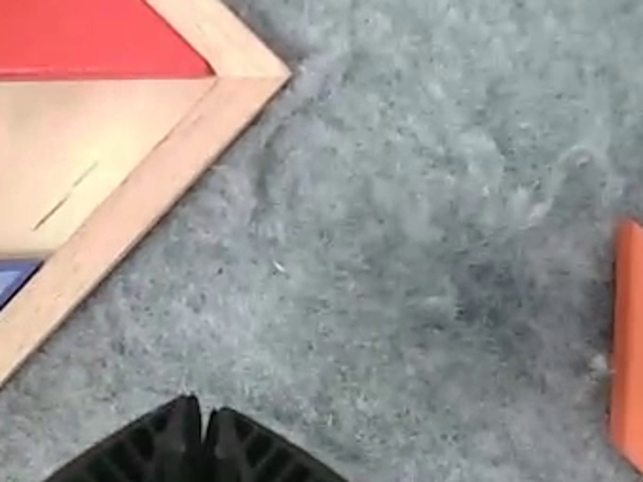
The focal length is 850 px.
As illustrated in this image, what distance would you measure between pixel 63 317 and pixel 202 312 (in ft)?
0.09

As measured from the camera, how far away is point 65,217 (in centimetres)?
17.2

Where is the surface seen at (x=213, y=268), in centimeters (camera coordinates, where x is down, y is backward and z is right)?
(0.6, -17.7, -2.3)

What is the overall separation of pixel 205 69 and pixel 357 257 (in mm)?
49

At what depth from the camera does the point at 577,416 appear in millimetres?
185

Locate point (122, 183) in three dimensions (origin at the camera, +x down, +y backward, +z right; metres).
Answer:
(-0.011, -0.167, -0.039)

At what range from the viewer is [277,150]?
175mm

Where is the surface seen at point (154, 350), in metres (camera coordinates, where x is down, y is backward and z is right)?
(0.023, -0.178, -0.035)

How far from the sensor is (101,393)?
0.18 metres

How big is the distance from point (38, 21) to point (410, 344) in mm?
98

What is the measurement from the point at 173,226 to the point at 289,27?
4.6 cm

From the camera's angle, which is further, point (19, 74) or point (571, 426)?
point (571, 426)

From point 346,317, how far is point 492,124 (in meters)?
0.05

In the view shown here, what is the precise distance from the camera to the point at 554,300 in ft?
0.59

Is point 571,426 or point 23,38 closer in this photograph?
point 23,38

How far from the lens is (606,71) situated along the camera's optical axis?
178 mm

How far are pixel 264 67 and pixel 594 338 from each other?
89 millimetres

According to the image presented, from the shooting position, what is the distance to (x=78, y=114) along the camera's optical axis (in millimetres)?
171

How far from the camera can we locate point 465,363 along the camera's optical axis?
0.596 ft

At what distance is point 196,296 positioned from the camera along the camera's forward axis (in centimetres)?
17.8
